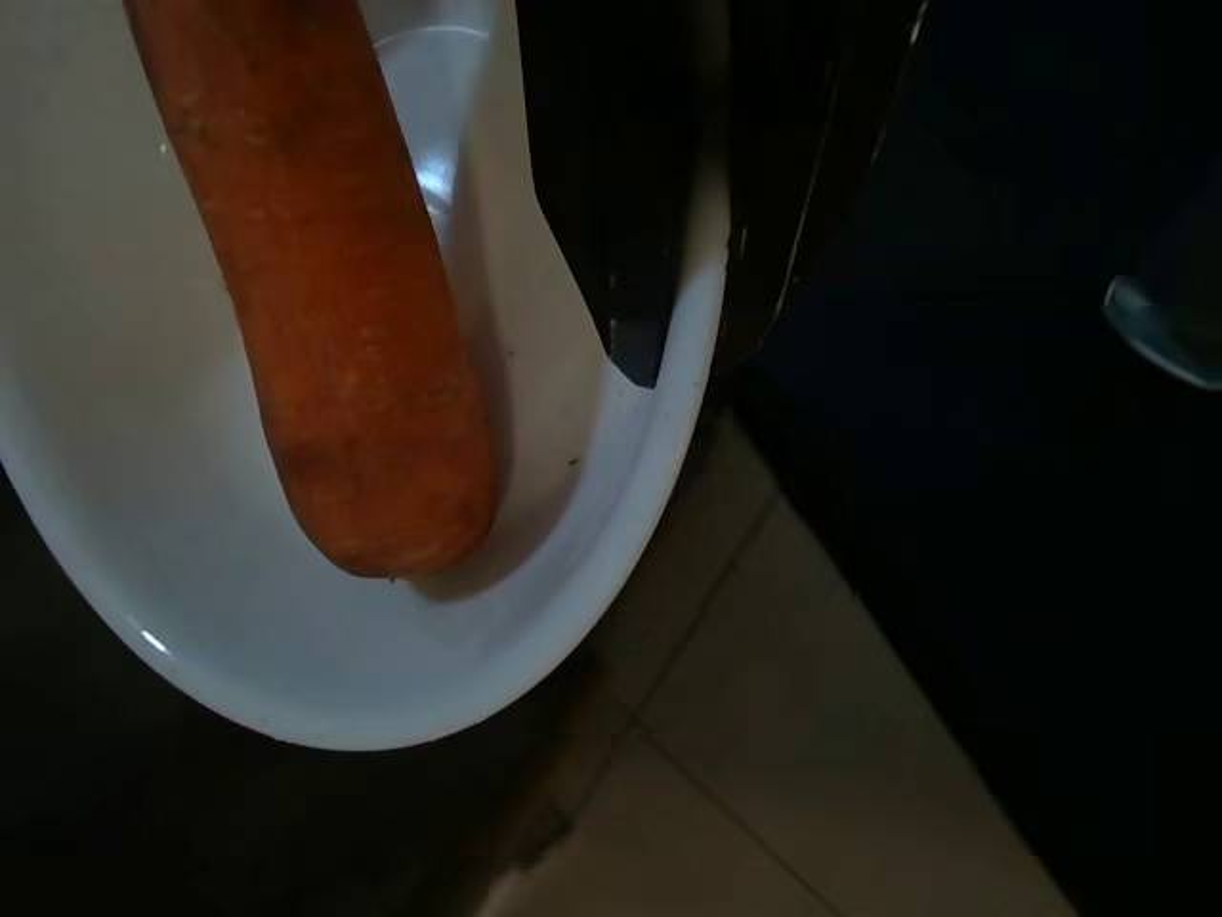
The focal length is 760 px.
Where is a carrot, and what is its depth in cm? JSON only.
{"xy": [270, 90], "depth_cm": 9.8}
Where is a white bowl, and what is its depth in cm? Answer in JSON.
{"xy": [134, 453], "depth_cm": 14.1}
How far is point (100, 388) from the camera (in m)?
0.14
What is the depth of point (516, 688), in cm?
9.5
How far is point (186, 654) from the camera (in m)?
0.12
